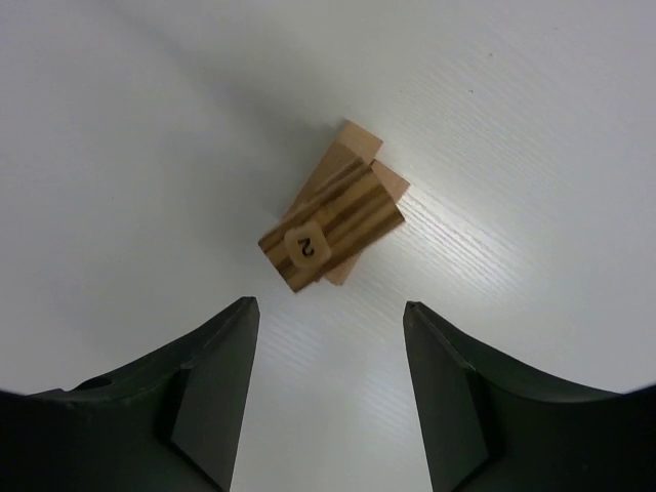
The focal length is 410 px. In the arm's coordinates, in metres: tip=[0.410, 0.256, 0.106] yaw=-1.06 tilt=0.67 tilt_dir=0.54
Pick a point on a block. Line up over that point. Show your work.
Block: at (354, 210)
Going straight down, the gripper lands at: (332, 251)
Gap right in the picture ~ 0.010 m
Gap up in the picture ~ 0.034 m
Picture right, in the arm's axes = (cos(yaw), sin(yaw)) = (cos(-1.06), sin(-1.06)) = (0.489, -0.872)
Picture up, in the arm's axes = (-sin(yaw), cos(yaw)) = (0.872, 0.489)
Move = gap right * picture right + gap up * picture up = 0.010 * (0.489, -0.872) + 0.034 * (0.872, 0.489) = (0.035, 0.008) m
New position = tip + move = (0.410, 0.256) + (0.035, 0.008) = (0.445, 0.264) m
Distance to move = sqrt(0.035**2 + 0.008**2) = 0.036 m
Lined up before the move (within 0.02 m)? 0.036 >= 0.02, so no
